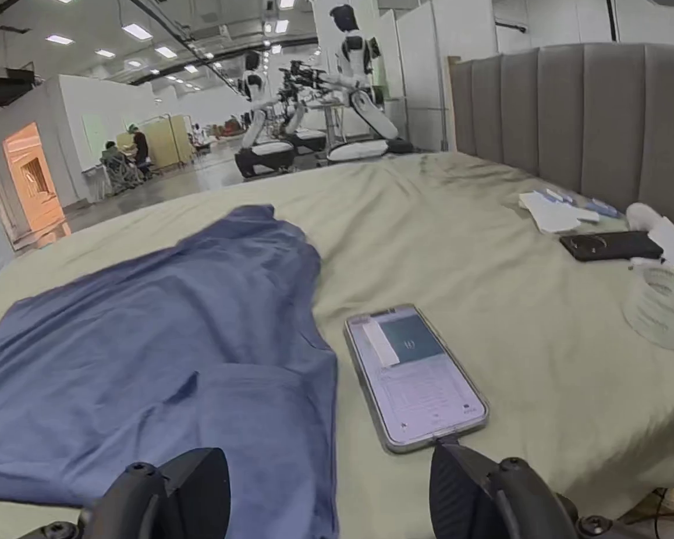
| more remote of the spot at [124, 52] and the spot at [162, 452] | spot at [124, 52] |
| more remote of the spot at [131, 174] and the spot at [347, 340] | spot at [131, 174] |
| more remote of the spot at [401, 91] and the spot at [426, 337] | spot at [401, 91] |
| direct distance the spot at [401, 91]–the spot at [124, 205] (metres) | 4.71 |
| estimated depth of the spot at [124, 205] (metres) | 4.87 |
